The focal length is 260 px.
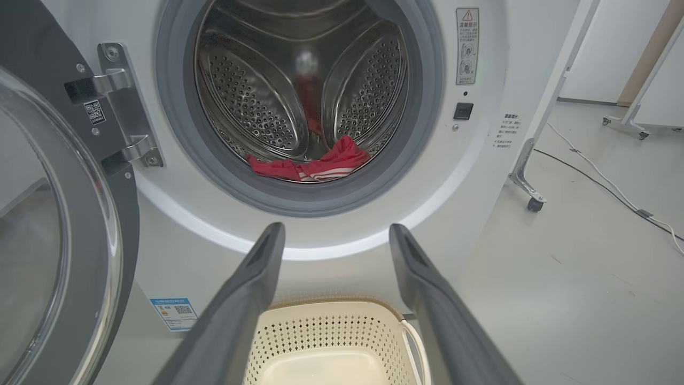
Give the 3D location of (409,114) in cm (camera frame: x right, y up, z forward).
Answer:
(8.3, 9.0, 32.4)

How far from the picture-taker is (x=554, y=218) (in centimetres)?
88.2

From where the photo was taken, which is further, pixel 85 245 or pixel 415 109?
pixel 415 109

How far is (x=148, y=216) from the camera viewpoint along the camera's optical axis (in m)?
0.324

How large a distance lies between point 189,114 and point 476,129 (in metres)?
0.336

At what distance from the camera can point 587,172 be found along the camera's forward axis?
45.72 inches

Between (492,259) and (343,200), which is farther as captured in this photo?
(492,259)

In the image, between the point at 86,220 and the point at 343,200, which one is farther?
the point at 343,200

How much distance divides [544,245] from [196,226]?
3.022ft

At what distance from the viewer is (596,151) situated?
1.383 metres

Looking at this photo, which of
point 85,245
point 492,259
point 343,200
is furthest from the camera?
point 492,259

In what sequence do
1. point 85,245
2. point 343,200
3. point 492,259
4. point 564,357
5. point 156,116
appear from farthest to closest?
point 492,259
point 564,357
point 343,200
point 156,116
point 85,245

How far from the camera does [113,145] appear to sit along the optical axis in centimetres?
23.7

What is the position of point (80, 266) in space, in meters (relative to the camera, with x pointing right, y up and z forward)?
(-0.204, -0.062, 0.194)

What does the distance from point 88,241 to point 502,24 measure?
0.411 m

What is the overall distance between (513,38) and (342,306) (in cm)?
43.2

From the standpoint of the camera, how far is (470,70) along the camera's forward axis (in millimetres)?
285

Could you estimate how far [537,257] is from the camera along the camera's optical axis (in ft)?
2.411

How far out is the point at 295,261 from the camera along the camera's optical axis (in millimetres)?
402

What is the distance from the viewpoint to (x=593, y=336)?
545 mm

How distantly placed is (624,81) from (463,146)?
9.999ft

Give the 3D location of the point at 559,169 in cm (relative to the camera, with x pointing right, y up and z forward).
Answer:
(99.1, 7.7, 116.8)

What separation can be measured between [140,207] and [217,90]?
347 millimetres
